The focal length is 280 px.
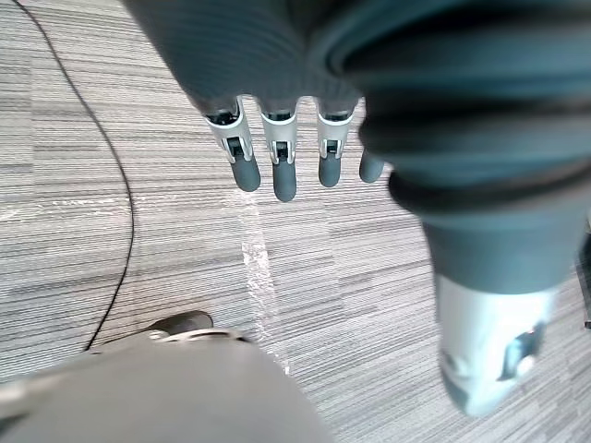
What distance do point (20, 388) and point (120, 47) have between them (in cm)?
55.0

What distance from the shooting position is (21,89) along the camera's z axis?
17.02 inches

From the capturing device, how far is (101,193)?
1.511 feet

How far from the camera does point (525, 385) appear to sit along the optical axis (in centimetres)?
86.3

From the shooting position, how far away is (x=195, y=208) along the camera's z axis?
0.513 meters

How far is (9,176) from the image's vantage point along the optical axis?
1.364 feet

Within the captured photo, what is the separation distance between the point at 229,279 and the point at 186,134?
0.285m

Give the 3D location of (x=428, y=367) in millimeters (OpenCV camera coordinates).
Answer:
(317, 351, 699)

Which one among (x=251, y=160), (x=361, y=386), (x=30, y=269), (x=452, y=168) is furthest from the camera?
(x=361, y=386)

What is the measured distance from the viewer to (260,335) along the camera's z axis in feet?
1.733

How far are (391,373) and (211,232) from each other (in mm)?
520

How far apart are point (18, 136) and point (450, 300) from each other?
0.619m

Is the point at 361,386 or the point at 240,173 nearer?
the point at 240,173

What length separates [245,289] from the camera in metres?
0.529

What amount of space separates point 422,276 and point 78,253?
0.740 metres

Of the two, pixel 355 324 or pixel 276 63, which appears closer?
pixel 276 63

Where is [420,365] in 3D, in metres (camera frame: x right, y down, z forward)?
(0.292, 0.339, 0.688)

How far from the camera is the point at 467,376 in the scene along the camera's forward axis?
7.7 cm

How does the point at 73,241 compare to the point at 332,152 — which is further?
the point at 73,241

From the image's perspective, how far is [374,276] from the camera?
66.5 cm

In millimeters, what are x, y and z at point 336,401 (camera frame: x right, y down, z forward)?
(70, 361, 577)

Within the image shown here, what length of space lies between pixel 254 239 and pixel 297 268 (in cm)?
11.0

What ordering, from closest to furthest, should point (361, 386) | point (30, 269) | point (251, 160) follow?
point (251, 160) < point (30, 269) < point (361, 386)
